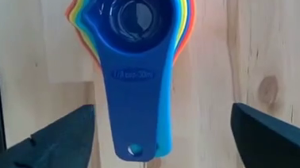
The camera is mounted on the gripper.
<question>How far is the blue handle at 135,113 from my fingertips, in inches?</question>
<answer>Approximately 2.5 in.</answer>
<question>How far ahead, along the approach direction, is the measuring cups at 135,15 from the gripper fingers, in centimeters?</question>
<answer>The measuring cups at 135,15: 7.8 cm.</answer>
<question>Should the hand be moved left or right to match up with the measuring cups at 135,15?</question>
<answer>Left.</answer>
